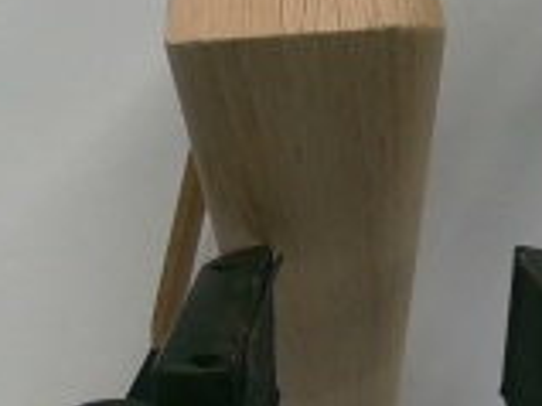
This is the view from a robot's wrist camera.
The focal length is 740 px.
**Figure out whether point (x=339, y=107) or point (x=18, y=189) is nearer the camera.**
point (x=339, y=107)

**If I drew a straight line from point (x=18, y=189) to point (x=383, y=366), how long would it be?**
13.8 centimeters

**Give the depth of point (x=383, y=366) relative to the camera.**
13.9 centimeters

**With point (x=131, y=274) as zero, what's the depth of point (x=458, y=32)?**
5.1 centimeters

**What's the distance from my viewpoint to point (x=178, y=175)?**
22.8 centimeters

**camera to point (x=93, y=134) distance pls**
24.3 centimeters

